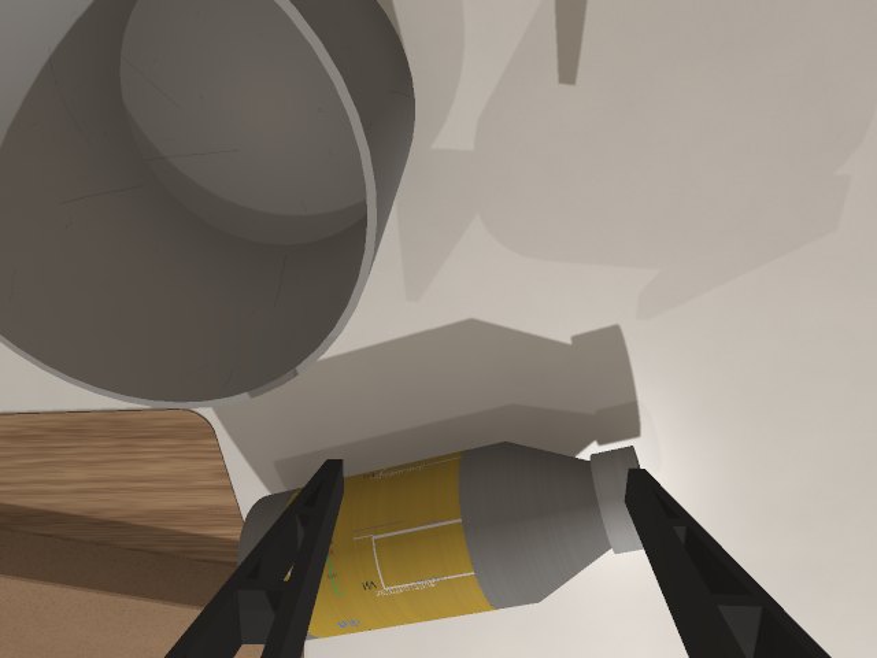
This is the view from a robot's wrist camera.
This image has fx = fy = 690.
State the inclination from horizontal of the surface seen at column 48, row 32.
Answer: 87 degrees
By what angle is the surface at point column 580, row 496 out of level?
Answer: 58 degrees
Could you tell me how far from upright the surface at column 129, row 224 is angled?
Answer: 3 degrees
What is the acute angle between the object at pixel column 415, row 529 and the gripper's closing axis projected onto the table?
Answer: 22 degrees
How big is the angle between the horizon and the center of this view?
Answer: 61 degrees
